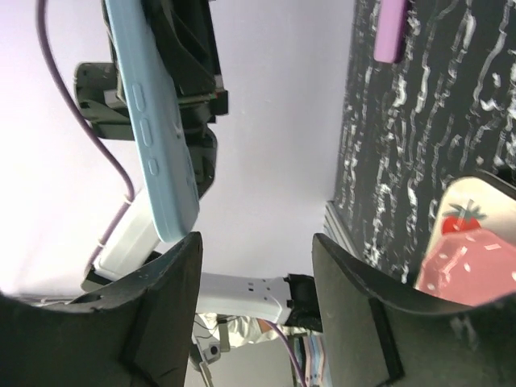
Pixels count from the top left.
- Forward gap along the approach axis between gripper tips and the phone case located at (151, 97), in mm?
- I'd say 31 mm.
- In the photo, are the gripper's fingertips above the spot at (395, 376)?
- Yes.
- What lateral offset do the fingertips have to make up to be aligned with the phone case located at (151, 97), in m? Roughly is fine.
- Roughly 0.04 m to the left.
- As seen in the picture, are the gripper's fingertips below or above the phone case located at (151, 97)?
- The gripper's fingertips appear below the phone case located at (151, 97) in the picture.
